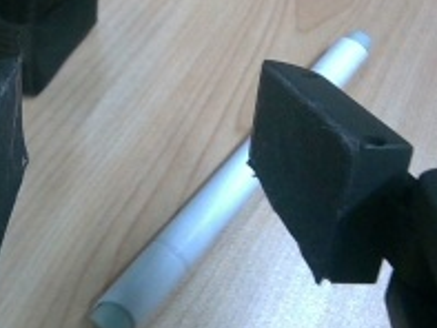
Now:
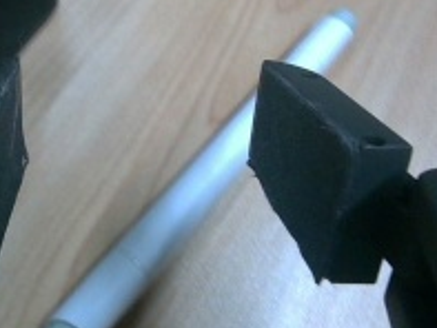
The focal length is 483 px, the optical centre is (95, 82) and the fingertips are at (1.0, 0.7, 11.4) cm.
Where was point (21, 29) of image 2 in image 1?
[67, 42]
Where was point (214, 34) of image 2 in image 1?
[239, 50]
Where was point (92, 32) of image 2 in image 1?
[128, 46]
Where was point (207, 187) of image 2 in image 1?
[236, 188]
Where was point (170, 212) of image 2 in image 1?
[203, 210]
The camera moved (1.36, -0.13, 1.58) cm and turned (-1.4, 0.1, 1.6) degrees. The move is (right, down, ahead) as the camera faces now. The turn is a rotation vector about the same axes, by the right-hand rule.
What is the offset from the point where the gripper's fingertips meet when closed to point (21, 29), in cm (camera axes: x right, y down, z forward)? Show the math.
Same point in image 1: (67, 42)
Lens distortion: small
Corrected for the turn = (67, 42) rotated by (1.4, -0.1, -1.6) degrees = (65, 31)
Disparity in x = 65 - 21 = 44 px
Pixels from centre = 65 - 95 = -30 px
Depth = (focal length * move right - pixels from centre * move ahead) / disparity = (483 * 1.36 - (-30) * 1.58) / 44 = (656.88 - (-47.4)) / 44 = 704.28 / 44 = 16.0 cm
Right of the camera = (x - centre x) * depth / focal length = (21 - 95) * 16.0 / 483 = -2.5 cm
Down from the camera = (y - centre y) * depth / focal length = (29 - 82) * 16.0 / 483 = -1.8 cm
Offset = (right, down, depth) - fingertips = (-2.5, -1.8, 16.0) - (1.0, 0.7, 11.4) = (-3.5, -2.5, 4.6) cm
Would closing now pinch that exact spot? no
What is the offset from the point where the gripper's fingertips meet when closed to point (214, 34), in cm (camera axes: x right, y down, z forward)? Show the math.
Same point in image 1: (239, 50)
Lens distortion: small
Corrected for the turn = (239, 50) rotated by (1.4, -0.1, -1.6) degrees = (237, 34)
Disparity in x = 237 - 214 = 23 px
Pixels from centre = 237 - 95 = 142 px
Depth = (focal length * move right - pixels from centre * move ahead) / disparity = (483 * 1.36 - 142 * 1.58) / 23 = (656.88 - 224.36) / 23 = 432.52 / 23 = 18.8 cm
Right of the camera = (x - centre x) * depth / focal length = (214 - 95) * 18.8 / 483 = 4.6 cm
Down from the camera = (y - centre y) * depth / focal length = (34 - 82) * 18.8 / 483 = -1.9 cm
Offset = (right, down, depth) - fingertips = (4.6, -1.9, 18.8) - (1.0, 0.7, 11.4) = (3.6, -2.6, 7.4) cm
Would closing now pinch that exact spot? no
